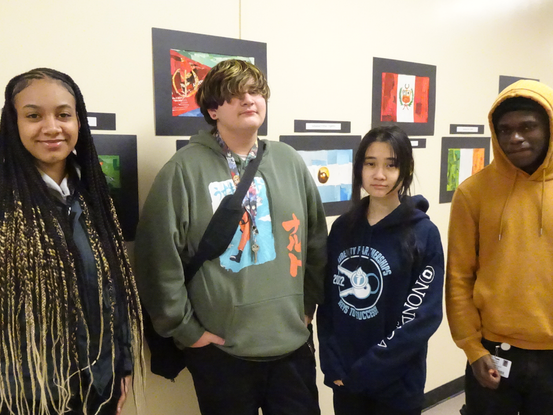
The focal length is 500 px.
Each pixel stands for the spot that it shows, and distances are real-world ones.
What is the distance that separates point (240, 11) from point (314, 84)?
1.47 feet

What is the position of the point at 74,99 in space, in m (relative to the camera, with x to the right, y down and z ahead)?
(-0.50, -0.27, 1.25)

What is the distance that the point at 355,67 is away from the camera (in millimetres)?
2305

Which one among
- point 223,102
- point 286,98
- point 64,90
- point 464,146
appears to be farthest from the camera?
point 464,146

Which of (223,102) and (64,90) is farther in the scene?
(223,102)

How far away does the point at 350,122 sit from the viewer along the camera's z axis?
2.32m

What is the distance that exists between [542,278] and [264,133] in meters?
1.09

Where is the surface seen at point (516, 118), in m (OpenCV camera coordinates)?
(0.70, -0.26, 1.51)

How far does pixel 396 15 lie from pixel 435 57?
1.19ft

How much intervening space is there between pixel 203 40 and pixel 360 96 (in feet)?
2.80

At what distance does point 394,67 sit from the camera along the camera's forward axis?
245 cm

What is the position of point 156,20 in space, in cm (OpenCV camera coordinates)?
(-40, -62, 169)

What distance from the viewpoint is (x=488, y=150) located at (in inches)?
119

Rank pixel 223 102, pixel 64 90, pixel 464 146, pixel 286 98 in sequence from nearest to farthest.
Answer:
pixel 64 90
pixel 223 102
pixel 286 98
pixel 464 146

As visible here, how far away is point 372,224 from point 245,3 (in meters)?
0.97

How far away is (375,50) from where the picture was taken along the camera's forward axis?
2380 millimetres

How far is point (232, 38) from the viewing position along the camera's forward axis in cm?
188

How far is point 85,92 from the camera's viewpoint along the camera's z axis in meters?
1.57

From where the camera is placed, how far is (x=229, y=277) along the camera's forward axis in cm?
150

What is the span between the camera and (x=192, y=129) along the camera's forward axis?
1.81 metres

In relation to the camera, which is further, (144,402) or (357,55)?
(357,55)

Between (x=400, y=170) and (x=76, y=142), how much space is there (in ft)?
3.03

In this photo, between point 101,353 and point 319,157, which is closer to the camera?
point 101,353
